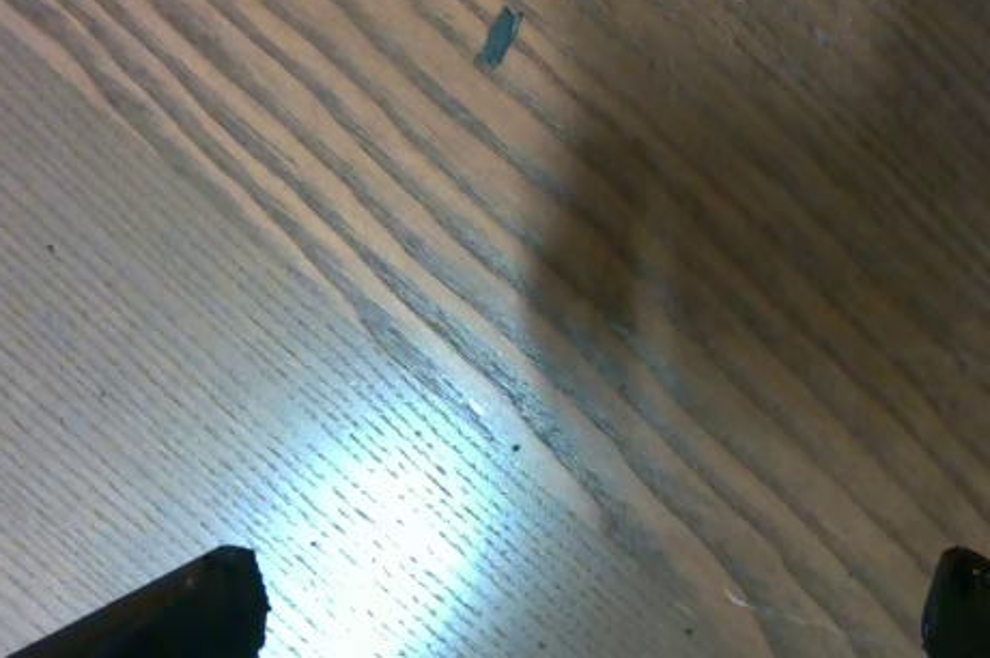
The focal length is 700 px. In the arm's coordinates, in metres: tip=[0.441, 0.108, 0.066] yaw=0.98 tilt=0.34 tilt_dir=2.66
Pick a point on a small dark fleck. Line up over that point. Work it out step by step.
Small dark fleck: pixel (506, 20)
Where the gripper would land: (589, 437)
Error right in the picture: about -0.020 m
Error up in the picture: about 0.100 m
Picture right, in the arm's axes = (cos(yaw), sin(yaw)) = (cos(0.98), sin(0.98)) = (0.557, 0.830)
Picture up, in the arm's axes = (-sin(yaw), cos(yaw)) = (-0.830, 0.557)
Move = error right * picture right + error up * picture up = -0.020 * (0.557, 0.830) + 0.100 * (-0.830, 0.557) = (-0.094, 0.039) m
Target = tip + move = (0.441, 0.108) + (-0.094, 0.039) = (0.347, 0.147) m
Distance to move = sqrt((-0.094)^2 + 0.039^2) = 0.102 m
Lined up to begin with (within 0.02 m)? 0.102 >= 0.02, so no
